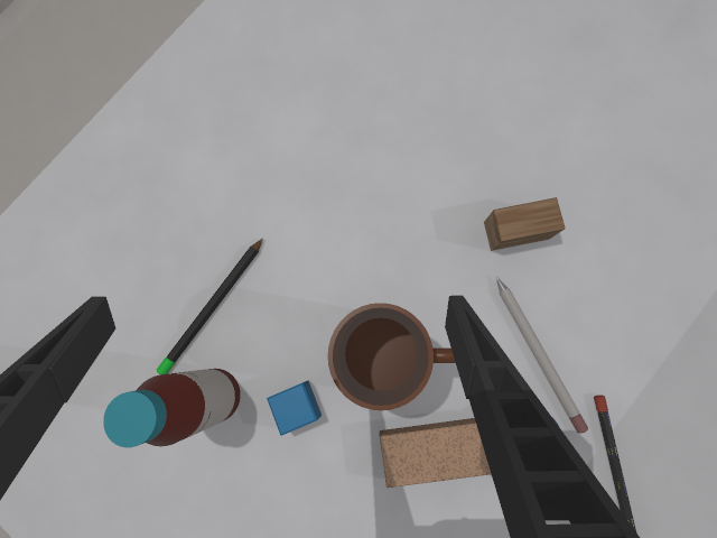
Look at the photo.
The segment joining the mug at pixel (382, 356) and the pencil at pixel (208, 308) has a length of 15.1 centimetres.
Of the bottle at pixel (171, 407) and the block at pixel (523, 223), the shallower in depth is the bottle.
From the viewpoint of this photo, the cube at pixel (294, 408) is 35.9 centimetres away.
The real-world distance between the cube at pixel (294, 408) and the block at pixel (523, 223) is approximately 22.6 centimetres.
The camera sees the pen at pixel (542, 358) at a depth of 37.7 centimetres.
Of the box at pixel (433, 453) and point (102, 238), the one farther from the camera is point (102, 238).
